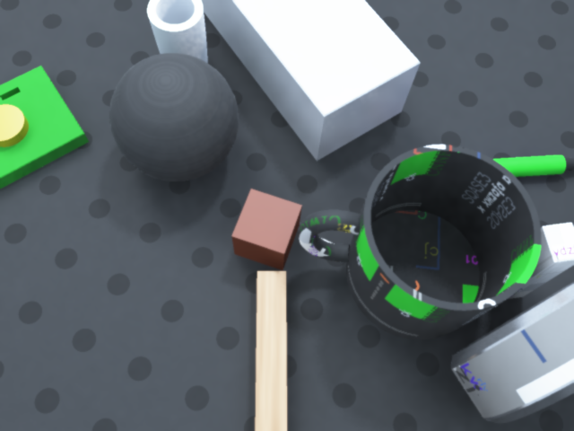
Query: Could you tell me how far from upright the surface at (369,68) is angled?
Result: 90°
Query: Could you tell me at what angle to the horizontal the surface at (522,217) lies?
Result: 90°
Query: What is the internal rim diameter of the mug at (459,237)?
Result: 7.3 cm
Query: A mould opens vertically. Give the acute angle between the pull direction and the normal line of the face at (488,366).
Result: 61°
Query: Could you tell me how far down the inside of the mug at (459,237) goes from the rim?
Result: 6.8 cm
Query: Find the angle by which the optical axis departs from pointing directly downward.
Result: 23°
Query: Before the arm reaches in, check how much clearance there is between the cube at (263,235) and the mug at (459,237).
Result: 0.5 cm
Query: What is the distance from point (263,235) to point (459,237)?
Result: 11.4 cm
